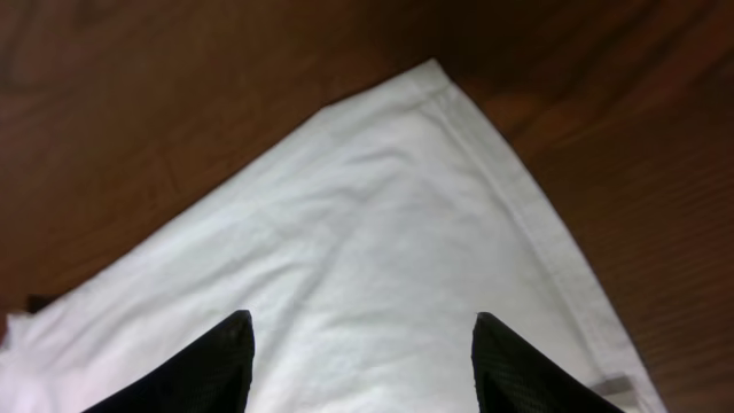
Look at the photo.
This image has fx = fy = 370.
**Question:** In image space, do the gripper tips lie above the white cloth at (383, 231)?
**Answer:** no

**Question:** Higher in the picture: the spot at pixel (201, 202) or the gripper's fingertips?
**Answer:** the spot at pixel (201, 202)

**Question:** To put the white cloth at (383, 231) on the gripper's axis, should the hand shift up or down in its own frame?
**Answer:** down

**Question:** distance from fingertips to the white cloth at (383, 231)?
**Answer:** approx. 5.7 inches

